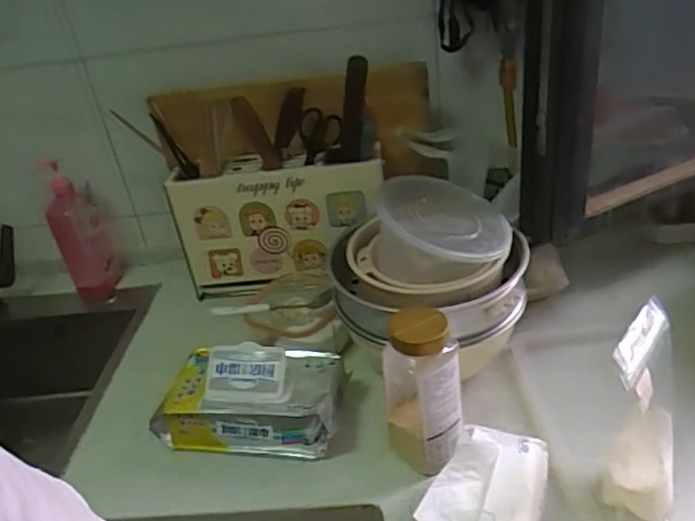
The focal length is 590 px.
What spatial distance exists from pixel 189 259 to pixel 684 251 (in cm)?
85.1

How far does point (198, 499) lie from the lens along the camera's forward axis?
706 mm

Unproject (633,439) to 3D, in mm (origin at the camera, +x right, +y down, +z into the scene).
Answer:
(290, 181, 600)

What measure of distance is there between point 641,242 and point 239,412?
29.67 inches

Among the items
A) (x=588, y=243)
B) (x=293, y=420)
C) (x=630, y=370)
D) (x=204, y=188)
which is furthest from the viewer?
(x=588, y=243)

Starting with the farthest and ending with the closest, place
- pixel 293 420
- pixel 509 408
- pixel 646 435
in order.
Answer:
pixel 509 408 → pixel 293 420 → pixel 646 435

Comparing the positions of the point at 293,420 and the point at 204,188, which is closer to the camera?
the point at 293,420

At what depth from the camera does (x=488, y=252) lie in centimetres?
70.2

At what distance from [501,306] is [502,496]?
0.228m

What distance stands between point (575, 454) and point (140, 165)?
79.2 centimetres

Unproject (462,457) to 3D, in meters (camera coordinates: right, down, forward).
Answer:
(0.113, 0.194, 0.582)

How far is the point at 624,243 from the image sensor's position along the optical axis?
1043mm

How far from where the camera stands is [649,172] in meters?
0.878

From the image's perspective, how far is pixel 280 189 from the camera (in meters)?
0.914

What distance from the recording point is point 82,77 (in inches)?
38.60

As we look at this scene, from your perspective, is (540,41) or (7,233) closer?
(540,41)

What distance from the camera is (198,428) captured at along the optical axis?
2.444ft

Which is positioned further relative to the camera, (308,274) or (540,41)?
(308,274)

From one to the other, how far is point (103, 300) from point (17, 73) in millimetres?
421

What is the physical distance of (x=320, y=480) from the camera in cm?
71.2

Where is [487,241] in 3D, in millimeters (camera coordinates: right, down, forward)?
(170, -23, 721)

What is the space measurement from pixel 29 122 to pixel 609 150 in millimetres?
957

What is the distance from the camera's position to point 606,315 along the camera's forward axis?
2.962ft
